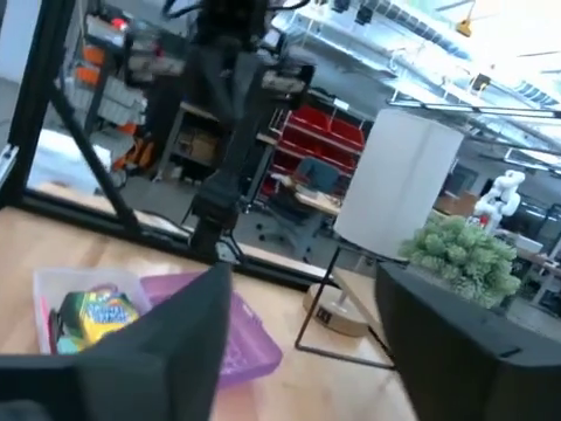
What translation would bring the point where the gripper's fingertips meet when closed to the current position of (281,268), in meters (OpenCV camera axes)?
(-0.006, 0.109, 0.732)

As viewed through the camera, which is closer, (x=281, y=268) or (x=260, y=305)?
(x=260, y=305)

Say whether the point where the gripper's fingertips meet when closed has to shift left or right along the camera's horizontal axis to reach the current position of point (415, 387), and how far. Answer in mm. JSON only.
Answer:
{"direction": "right", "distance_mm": 24}

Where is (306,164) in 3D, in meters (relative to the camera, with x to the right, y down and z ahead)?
(0.250, -0.450, 3.690)

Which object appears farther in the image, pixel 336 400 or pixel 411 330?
pixel 336 400

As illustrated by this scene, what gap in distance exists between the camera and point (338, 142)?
4.261m

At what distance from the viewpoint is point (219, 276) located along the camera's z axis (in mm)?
94

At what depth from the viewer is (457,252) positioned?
480mm

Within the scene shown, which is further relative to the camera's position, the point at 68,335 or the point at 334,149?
the point at 334,149

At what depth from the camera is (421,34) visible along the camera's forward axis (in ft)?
14.955

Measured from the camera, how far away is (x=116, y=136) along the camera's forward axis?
2.806m

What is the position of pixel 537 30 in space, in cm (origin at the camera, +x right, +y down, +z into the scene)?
(283.1, -198.7, 425.2)

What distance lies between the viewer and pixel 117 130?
282.3 centimetres

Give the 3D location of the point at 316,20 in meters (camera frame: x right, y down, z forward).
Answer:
(0.419, -2.271, 4.514)

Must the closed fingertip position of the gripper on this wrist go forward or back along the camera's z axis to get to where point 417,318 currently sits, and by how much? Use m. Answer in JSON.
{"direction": "back", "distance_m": 0.027}

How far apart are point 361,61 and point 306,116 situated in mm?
1038

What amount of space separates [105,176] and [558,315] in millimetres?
6060

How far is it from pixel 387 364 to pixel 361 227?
24.4 centimetres

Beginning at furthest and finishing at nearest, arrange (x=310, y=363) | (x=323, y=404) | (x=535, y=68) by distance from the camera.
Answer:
(x=535, y=68)
(x=310, y=363)
(x=323, y=404)

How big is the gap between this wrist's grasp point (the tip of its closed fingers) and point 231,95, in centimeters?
25.9

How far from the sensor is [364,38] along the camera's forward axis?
15.037ft

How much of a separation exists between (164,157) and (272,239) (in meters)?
1.353

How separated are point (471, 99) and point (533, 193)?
1487mm

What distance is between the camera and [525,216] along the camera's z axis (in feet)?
16.565

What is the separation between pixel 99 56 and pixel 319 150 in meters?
2.495

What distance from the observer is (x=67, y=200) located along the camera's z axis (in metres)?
0.704

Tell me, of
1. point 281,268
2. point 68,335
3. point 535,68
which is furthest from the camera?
point 535,68
